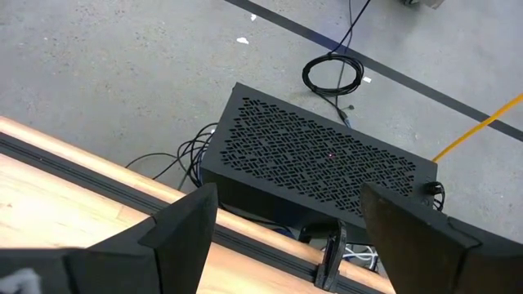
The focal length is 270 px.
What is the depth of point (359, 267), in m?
0.330
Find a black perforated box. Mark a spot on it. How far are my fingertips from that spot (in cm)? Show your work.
Where the fingertips would meet: pixel (287, 193), depth: about 10.9 cm
Black perforated box: pixel (289, 163), depth: about 65.2 cm
Ahead = object depth - fingertip depth = 65.2 - 10.9 = 54.3 cm
Right of the fingertips: about 5.7 cm
Down from the fingertips: about 1.8 cm
Straight-line distance = sqrt(ahead^2 + right^2 + down^2) = sqrt(54.3^2 + 5.7^2 + 1.8^2) = 54.6 cm
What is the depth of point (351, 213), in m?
0.646
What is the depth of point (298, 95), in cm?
139.7
